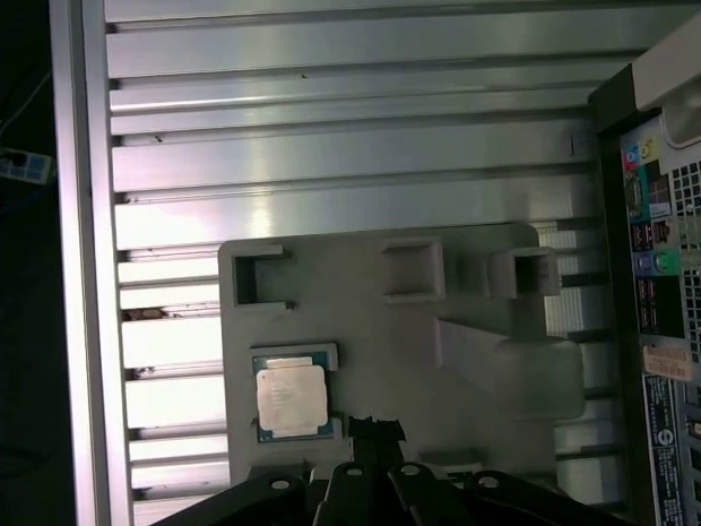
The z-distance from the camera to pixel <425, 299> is 0.26 m.
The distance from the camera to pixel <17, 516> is 1.06 m.
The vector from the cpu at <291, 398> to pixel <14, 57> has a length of 1.31 m.
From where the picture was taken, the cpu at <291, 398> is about 0.28 m away.
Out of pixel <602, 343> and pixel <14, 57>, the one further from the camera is pixel <14, 57>.
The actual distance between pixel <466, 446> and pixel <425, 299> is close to 0.11 m.
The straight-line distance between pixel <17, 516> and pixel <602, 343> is 1.36 m.
